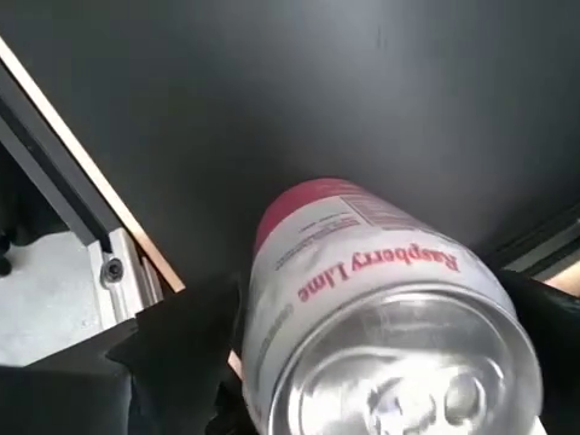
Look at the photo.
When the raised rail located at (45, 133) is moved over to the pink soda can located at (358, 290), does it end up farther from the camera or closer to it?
Closer
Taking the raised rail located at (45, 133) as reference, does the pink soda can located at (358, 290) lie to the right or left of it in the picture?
Right
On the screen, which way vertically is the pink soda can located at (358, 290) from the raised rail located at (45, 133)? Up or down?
Down
